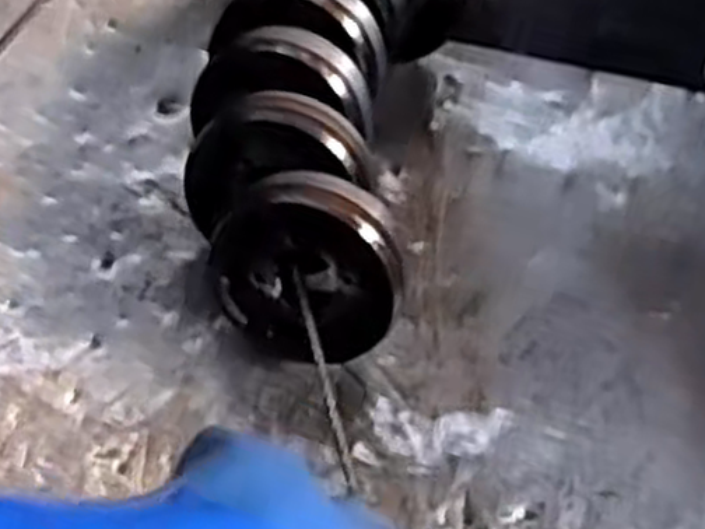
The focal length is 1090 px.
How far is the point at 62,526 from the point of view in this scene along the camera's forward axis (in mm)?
300

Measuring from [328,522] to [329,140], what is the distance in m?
0.36

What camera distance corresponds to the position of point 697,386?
29.81 inches

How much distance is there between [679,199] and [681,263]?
0.171 ft

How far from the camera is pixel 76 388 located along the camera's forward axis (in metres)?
0.70

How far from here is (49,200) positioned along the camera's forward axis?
76.6cm

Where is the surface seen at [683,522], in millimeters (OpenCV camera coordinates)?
(191, 150, 719)

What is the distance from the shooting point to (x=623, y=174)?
821mm

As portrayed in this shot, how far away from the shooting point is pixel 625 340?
76.5cm

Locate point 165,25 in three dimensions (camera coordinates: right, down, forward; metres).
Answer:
(-0.145, -0.185, 0.826)

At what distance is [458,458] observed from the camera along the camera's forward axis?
721 mm

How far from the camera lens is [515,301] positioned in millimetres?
770

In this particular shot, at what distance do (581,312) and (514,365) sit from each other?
0.06 metres

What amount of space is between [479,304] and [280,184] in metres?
0.17

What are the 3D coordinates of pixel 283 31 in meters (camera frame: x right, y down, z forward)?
(-0.047, -0.155, 0.719)

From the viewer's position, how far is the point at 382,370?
74.4 centimetres
